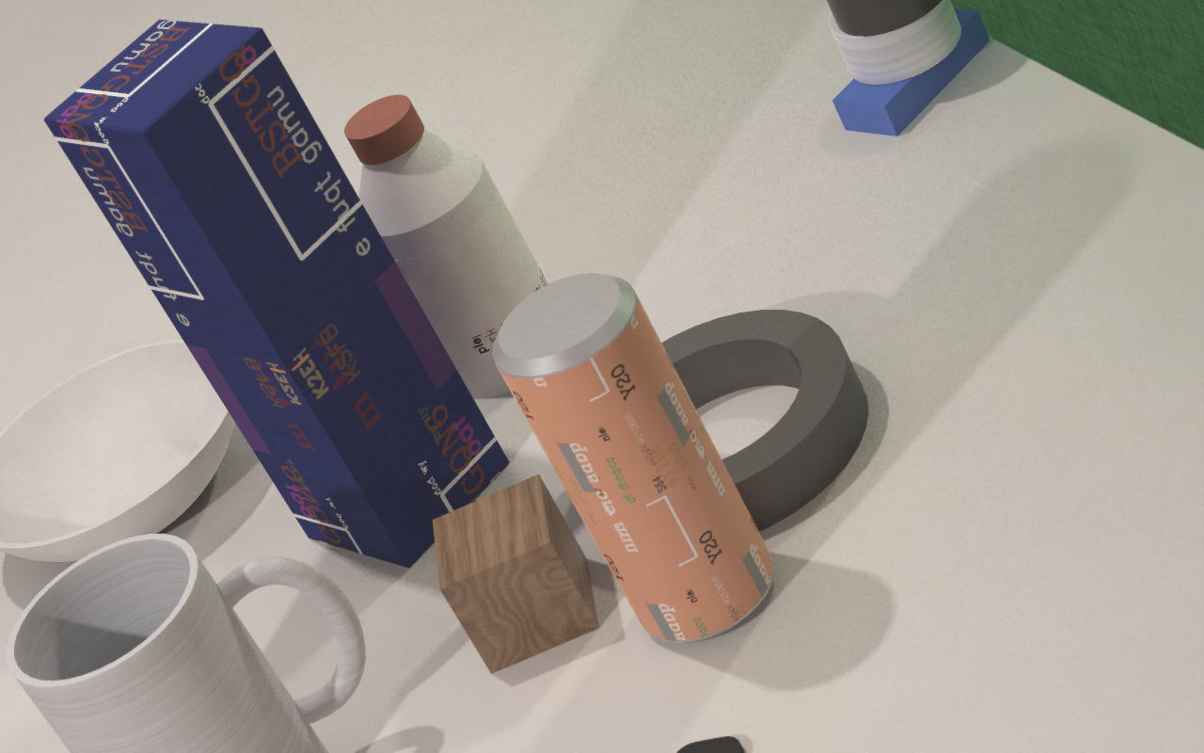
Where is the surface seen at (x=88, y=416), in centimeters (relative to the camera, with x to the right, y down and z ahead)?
(-23.3, 1.8, 127.1)

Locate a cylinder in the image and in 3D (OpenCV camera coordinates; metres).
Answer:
(900, 47), at (0.128, -0.141, 1.200)

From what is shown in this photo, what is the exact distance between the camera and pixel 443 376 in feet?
3.623

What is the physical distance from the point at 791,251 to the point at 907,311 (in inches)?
3.34

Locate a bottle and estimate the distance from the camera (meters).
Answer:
(444, 233), 1.135 meters

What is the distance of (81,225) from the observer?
58.49 inches

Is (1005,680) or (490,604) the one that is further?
(490,604)

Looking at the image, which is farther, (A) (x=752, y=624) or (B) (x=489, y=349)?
(B) (x=489, y=349)

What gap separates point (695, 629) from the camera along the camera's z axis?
3.235ft

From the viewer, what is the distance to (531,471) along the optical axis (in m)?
1.125

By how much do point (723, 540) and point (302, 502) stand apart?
0.744 ft

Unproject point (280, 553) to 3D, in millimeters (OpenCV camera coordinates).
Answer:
(-133, 73, 1154)

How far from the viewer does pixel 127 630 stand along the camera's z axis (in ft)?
3.351

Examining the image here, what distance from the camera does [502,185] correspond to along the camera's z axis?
52.09 inches

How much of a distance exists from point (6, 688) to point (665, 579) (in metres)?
0.334

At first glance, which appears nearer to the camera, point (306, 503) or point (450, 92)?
point (306, 503)

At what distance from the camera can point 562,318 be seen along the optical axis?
0.939 meters

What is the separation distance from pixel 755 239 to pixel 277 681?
31.1 cm

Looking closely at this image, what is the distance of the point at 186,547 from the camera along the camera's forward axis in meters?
0.983
